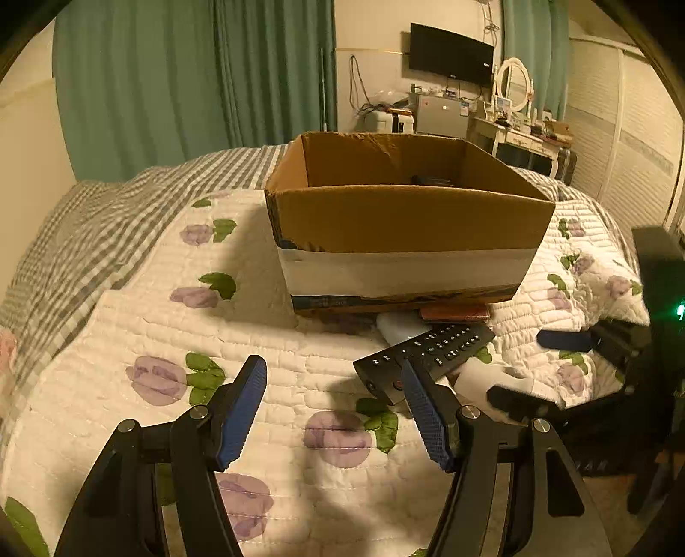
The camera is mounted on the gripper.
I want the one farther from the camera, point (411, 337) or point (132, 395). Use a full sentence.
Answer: Of point (411, 337) and point (132, 395), the camera is farther from point (411, 337).
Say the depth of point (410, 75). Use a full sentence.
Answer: The z-distance from the camera to point (410, 75) is 146.5cm.
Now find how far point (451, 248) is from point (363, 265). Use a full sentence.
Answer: The distance separating point (363, 265) and point (451, 248) is roughly 6.5cm.
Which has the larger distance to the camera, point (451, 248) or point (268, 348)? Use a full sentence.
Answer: Depth comparison of point (451, 248) and point (268, 348): the farther is point (268, 348).
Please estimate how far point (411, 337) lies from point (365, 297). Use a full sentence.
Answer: The vector from point (411, 337) to point (365, 297) has a length of 5.7cm.
